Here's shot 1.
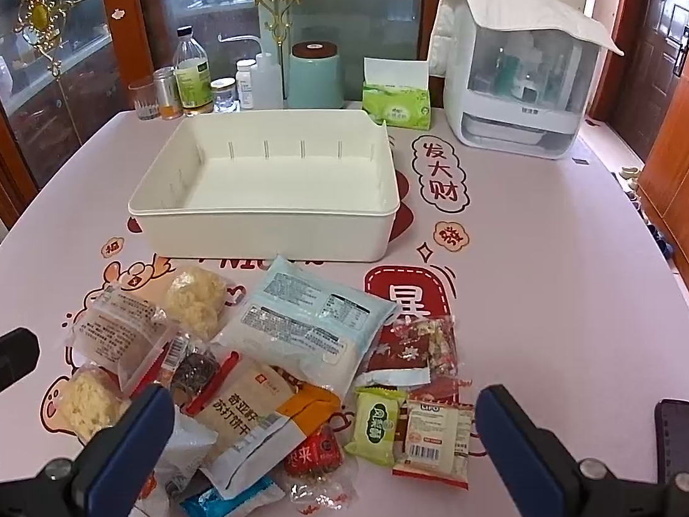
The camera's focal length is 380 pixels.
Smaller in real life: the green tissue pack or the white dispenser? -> green tissue pack
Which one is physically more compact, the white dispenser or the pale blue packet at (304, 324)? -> pale blue packet
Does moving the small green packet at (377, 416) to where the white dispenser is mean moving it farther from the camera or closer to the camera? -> farther
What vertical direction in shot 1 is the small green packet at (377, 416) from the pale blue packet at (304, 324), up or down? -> down
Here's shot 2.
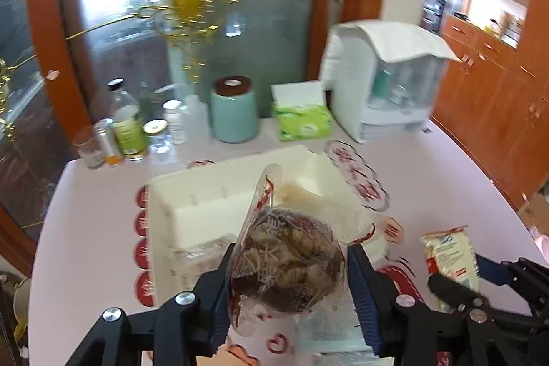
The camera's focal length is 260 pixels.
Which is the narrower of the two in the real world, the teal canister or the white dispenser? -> teal canister
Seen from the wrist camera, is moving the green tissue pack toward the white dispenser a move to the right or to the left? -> right
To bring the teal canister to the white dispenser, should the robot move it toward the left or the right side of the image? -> right
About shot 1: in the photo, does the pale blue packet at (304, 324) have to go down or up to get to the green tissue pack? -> up
